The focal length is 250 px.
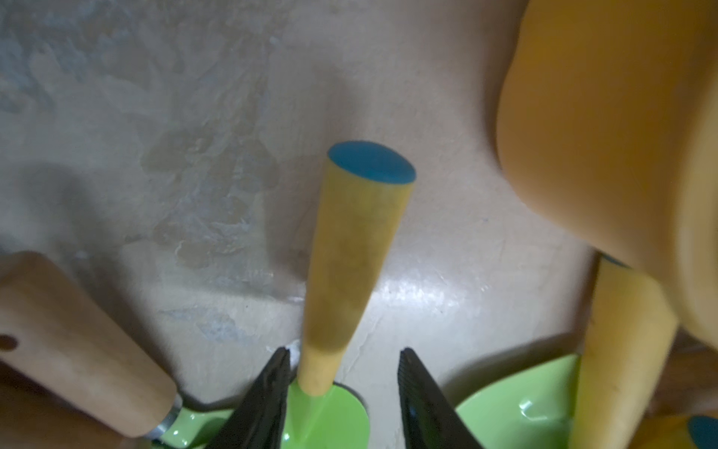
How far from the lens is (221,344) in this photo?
0.386ft

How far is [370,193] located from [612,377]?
13.4cm

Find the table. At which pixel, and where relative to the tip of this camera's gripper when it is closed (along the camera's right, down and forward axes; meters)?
[156,156], offset (-0.071, -0.072, -0.004)

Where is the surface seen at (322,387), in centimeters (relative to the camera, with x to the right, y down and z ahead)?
(-1.3, 6.8, 10.9)

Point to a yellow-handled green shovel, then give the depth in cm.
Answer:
[351, 272], 7.5 cm

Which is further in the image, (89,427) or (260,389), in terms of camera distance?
(89,427)

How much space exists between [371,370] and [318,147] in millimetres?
106

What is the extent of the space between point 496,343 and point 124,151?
17.9 centimetres

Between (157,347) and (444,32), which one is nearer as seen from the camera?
(444,32)

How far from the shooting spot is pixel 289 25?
8.2cm

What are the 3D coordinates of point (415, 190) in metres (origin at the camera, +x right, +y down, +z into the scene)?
(0.026, -0.011, 0.101)

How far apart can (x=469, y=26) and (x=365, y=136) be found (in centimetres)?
4.8

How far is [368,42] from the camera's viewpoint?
0.09 meters

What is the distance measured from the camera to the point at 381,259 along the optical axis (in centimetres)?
7.8

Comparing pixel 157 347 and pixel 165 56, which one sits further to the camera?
pixel 157 347

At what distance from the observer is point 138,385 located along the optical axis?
3.80 inches

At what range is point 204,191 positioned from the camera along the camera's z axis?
0.10 m

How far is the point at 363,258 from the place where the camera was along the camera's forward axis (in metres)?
0.07

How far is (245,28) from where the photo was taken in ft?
0.27
